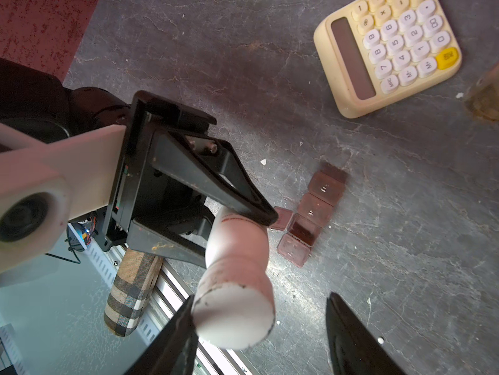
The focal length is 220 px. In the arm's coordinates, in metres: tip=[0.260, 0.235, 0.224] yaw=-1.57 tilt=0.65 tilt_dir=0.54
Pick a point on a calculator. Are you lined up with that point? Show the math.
Calculator: pixel (388, 49)
Where the gripper would land if it went straight down: (258, 309)
Offset right in the image ~ 0.091 m
Offset up in the image ~ 0.209 m
Image right, in the arm's axes = (cos(yaw), sin(yaw)) = (cos(-1.57), sin(-1.57)) = (0.001, -1.000)
Image up, in the arm's axes = (-sin(yaw), cos(yaw)) = (1.000, 0.001)
Move = offset right * image right + offset up * image up = 0.091 * (0.001, -1.000) + 0.209 * (1.000, 0.001) = (0.209, -0.091) m
Target = tip + move = (0.260, 0.235) + (0.209, -0.091) = (0.469, 0.144) m
Distance to move = sqrt(0.209**2 + (-0.091)**2) = 0.228 m
Lined up (within 0.02 m)? 0.228 >= 0.02, so no
